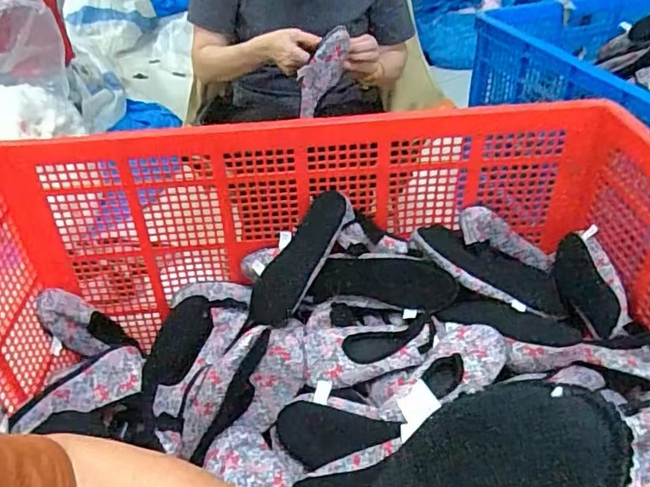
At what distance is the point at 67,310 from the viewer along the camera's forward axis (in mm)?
966

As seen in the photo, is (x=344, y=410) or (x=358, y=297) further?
(x=358, y=297)

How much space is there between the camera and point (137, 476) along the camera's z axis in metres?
0.347

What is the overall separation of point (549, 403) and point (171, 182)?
31.78 inches

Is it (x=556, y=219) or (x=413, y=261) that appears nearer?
(x=413, y=261)

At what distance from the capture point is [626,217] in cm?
101.2

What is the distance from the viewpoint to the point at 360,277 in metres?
0.982

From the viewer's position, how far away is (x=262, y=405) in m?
0.805

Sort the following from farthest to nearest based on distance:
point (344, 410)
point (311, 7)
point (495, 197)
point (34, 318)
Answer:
point (311, 7)
point (495, 197)
point (34, 318)
point (344, 410)

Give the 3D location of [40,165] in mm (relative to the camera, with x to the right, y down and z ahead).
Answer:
(-457, -124, 878)

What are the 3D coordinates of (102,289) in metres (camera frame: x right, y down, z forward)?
(-0.426, 0.090, 1.048)

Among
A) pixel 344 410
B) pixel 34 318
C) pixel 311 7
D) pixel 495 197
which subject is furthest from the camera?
pixel 311 7

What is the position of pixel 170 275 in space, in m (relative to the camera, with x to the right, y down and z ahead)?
(-0.297, 0.062, 1.052)

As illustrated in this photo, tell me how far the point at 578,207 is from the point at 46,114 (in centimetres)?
125.3

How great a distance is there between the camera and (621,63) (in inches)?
52.30

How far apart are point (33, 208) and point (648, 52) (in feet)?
4.213

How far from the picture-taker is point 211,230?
100.7 centimetres

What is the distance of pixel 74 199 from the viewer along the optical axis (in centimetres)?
92.7

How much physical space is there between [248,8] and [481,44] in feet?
1.840

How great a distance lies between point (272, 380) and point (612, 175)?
0.681 m

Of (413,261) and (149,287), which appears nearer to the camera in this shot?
(413,261)

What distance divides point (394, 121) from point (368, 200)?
15.6cm

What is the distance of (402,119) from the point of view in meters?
0.910
